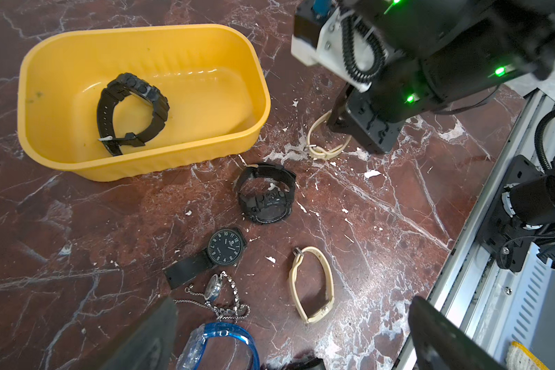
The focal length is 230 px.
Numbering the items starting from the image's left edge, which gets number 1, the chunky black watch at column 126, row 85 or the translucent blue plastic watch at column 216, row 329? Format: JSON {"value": "the chunky black watch"}
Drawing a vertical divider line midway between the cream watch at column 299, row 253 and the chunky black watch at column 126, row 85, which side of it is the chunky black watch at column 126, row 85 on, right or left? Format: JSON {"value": "left"}
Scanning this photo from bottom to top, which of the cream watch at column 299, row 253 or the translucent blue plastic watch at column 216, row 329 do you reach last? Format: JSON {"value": "the cream watch"}
